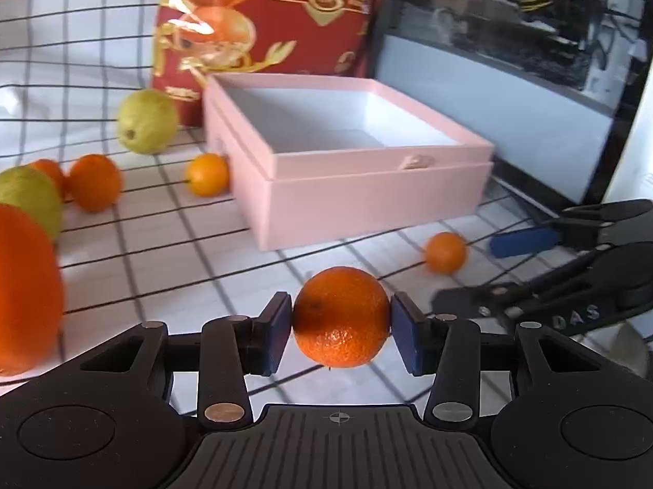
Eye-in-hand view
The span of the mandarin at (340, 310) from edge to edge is 34 mm.
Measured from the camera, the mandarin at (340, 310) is 127 mm away.
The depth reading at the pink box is 234 mm.
